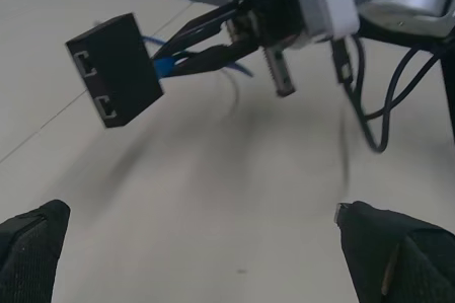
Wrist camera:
grip width for the small black box	2.0 inches
